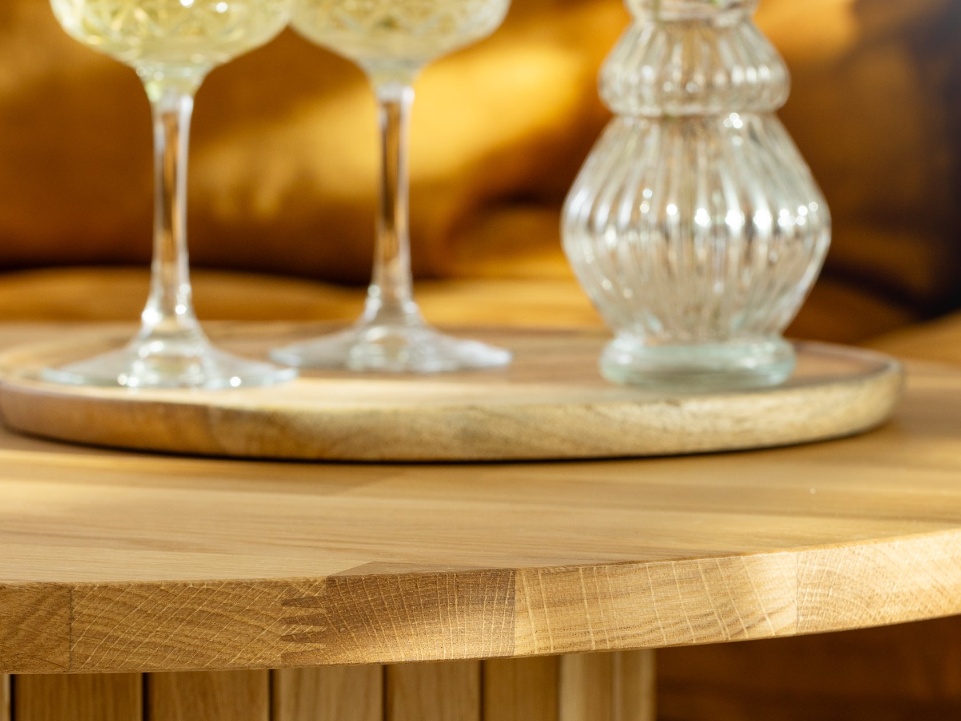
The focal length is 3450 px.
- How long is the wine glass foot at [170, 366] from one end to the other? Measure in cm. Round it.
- 8 centimetres.
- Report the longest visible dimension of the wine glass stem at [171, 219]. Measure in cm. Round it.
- 8 centimetres.
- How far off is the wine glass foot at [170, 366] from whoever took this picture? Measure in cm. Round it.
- 114 centimetres.
